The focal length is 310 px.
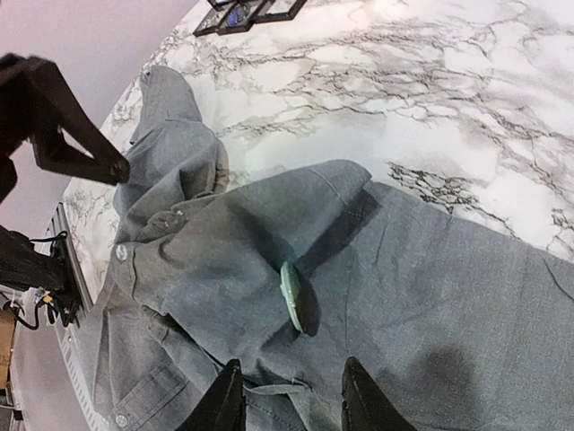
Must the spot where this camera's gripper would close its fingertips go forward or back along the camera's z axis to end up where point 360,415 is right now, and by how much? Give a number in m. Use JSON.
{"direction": "back", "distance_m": 0.027}

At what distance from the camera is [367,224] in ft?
0.65

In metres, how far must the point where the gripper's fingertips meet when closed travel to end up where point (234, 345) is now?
0.07

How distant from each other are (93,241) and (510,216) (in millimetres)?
486

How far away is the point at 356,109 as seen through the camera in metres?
0.24

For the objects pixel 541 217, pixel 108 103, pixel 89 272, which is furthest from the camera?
pixel 108 103

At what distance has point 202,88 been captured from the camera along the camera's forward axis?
1.209 feet

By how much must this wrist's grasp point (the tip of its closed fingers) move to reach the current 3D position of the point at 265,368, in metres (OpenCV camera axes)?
(-0.013, 0.026, 0.049)

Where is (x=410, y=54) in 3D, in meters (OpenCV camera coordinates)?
(0.109, -0.142, 0.233)

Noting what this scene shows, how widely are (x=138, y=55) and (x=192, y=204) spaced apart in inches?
20.84

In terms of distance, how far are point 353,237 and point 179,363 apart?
0.14 meters

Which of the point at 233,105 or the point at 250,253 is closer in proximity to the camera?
the point at 250,253

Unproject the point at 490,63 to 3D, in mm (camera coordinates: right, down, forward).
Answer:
(166, -124, 192)

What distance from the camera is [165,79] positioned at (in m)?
0.36

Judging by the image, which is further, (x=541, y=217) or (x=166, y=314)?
(x=166, y=314)

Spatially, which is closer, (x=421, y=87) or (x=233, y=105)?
(x=421, y=87)

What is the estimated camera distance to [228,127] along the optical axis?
311 millimetres

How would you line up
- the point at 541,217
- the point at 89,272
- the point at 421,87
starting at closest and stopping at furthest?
the point at 541,217 < the point at 421,87 < the point at 89,272

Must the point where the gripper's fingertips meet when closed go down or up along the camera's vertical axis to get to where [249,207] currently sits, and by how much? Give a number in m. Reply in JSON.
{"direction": "up", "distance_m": 0.057}

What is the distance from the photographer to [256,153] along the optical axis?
279mm

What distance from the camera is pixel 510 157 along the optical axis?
16.8 centimetres

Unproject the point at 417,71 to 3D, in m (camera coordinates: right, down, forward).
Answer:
(0.109, -0.121, 0.224)

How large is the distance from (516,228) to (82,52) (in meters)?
0.70

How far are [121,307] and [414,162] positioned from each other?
0.31 m

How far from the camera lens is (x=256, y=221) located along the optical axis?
178 millimetres

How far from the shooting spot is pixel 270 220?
17.9cm

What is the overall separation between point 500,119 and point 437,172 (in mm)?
66
